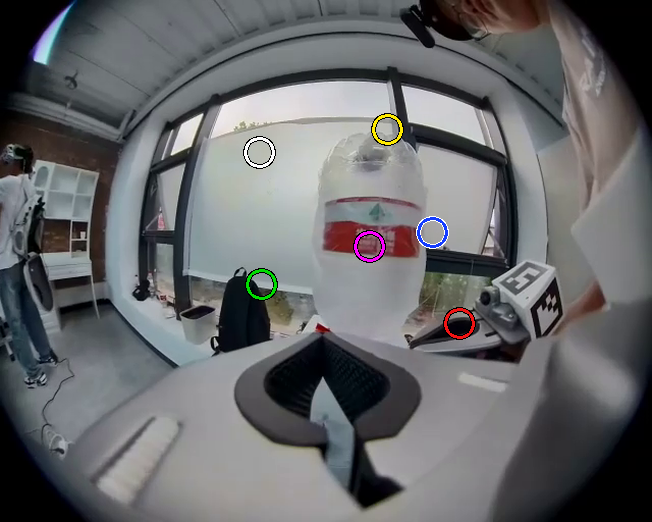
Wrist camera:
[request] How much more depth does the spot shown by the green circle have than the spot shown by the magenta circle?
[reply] 779 millimeters.
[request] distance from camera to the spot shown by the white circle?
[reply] The camera is 979 millimeters from the spot shown by the white circle.
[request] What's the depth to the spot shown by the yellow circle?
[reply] About 845 millimeters.
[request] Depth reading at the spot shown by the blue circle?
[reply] Roughly 880 millimeters from the viewpoint.
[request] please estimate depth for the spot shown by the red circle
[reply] Roughly 150 millimeters from the viewpoint.
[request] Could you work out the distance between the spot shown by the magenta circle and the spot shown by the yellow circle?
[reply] roughly 1136 millimeters
